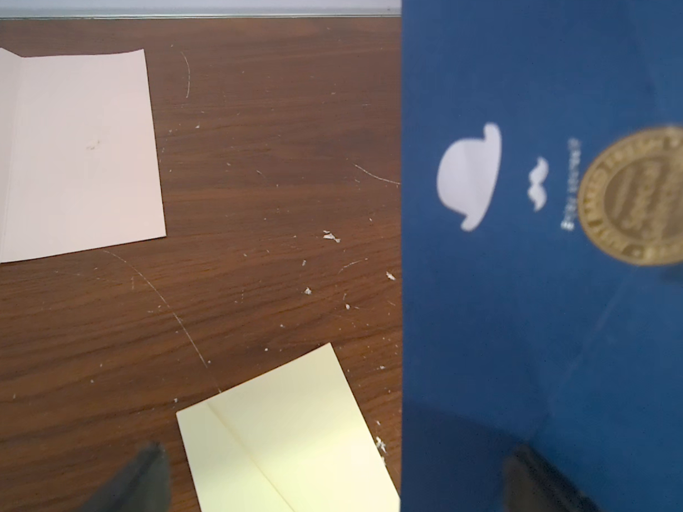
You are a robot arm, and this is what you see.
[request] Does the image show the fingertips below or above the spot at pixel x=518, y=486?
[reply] Above.
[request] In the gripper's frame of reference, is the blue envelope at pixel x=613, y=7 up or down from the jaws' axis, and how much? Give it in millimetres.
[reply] Up: 92 mm.
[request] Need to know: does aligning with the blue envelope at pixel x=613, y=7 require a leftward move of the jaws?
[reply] No.
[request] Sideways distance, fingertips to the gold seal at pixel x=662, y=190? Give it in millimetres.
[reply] Right: 59 mm.
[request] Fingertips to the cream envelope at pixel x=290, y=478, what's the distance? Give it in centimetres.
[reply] 16.4 cm.
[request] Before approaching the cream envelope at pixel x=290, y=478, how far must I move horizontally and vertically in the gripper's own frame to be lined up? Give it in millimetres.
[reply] Left: 27 mm; down: 139 mm.
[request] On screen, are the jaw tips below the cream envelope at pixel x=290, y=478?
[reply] No.
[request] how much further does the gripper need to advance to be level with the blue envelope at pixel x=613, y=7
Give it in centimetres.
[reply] 1.2 cm.
